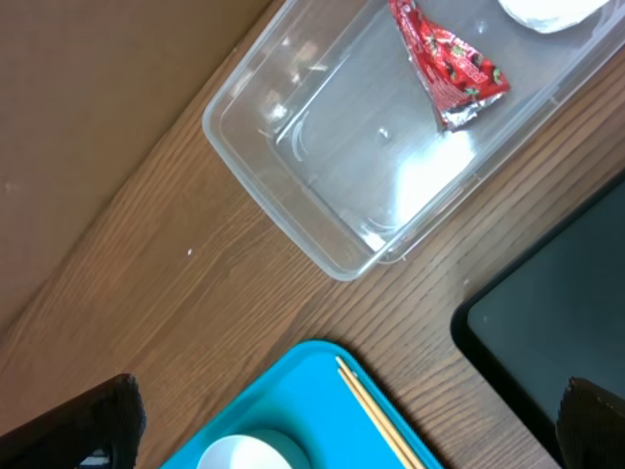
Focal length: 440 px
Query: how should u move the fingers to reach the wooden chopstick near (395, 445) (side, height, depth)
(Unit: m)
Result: right by 0.042 m, down by 0.268 m, forward by 0.215 m
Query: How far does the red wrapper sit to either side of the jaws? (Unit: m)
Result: right by 0.094 m
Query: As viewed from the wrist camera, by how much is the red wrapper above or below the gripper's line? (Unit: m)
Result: up by 0.041 m
